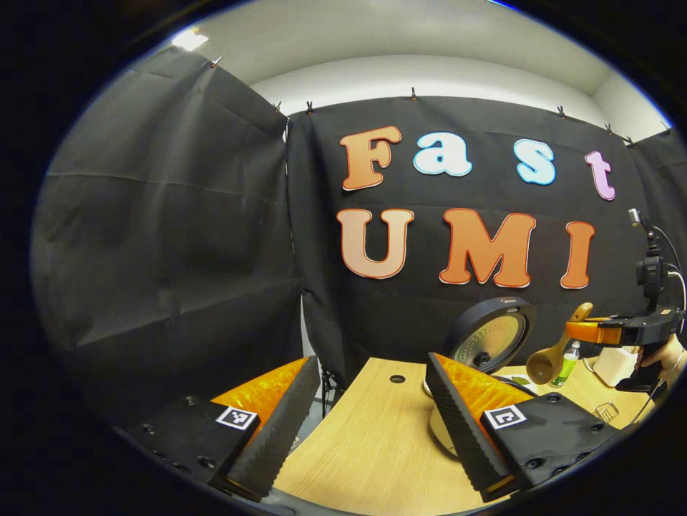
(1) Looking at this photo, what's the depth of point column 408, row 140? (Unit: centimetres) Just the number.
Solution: 84.3
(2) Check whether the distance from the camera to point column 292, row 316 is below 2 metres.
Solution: yes
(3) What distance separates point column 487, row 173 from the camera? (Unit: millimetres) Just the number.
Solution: 719
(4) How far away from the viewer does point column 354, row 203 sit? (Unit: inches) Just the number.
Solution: 38.1
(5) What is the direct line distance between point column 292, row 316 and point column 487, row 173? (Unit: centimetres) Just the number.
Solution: 111.9
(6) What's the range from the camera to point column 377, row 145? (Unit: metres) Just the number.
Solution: 0.896
